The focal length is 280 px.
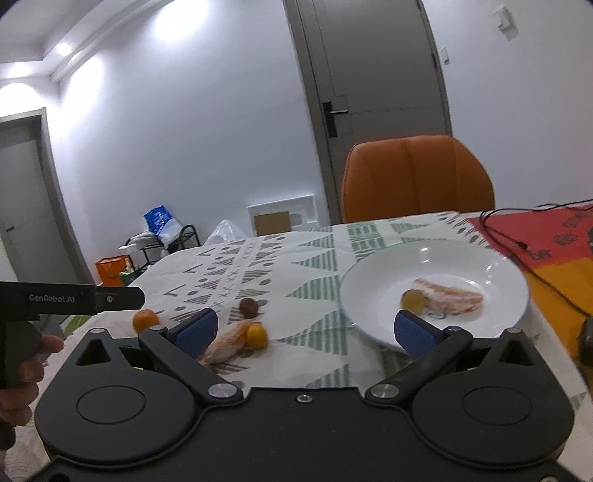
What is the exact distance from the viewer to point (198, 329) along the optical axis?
0.112m

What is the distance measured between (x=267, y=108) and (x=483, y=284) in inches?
66.04

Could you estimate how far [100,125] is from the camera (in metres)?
1.747

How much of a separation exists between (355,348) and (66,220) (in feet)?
9.588

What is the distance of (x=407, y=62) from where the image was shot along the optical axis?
4.480 ft

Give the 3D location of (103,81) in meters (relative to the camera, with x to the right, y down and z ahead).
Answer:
(-1.727, -1.410, 1.586)

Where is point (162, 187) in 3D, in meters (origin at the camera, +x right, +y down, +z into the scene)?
(-1.090, -0.445, 1.901)

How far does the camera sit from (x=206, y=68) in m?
1.525

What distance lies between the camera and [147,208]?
1985 millimetres

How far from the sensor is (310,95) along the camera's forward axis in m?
1.542

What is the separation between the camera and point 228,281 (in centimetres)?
43.6

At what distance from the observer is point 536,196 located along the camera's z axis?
2.532 ft

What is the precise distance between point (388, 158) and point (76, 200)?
2857mm

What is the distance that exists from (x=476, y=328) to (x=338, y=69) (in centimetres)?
169.0

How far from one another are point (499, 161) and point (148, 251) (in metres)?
2.508

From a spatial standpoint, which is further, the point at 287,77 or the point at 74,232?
the point at 74,232

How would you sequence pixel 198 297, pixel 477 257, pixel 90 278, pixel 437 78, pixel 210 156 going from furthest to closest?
pixel 90 278 > pixel 210 156 > pixel 437 78 > pixel 198 297 > pixel 477 257

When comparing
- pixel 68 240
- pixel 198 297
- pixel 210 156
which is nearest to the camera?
pixel 198 297

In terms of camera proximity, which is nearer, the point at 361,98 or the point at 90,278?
the point at 361,98

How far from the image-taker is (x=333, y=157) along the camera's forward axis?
167.4 centimetres

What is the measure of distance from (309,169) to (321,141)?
0.197m

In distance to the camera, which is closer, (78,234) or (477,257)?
(477,257)

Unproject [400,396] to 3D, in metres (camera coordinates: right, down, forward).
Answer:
(0.022, 0.035, 0.054)
